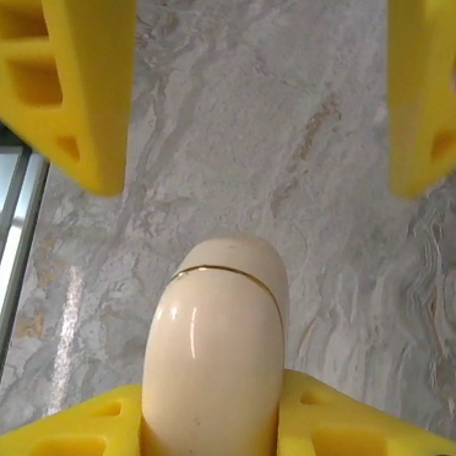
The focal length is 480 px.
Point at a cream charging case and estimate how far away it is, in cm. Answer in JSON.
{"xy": [215, 373], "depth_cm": 7.0}
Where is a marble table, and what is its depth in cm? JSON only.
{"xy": [323, 114], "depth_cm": 37.3}
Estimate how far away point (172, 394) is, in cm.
7.1
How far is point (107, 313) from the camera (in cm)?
30.0
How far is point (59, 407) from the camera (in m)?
0.273
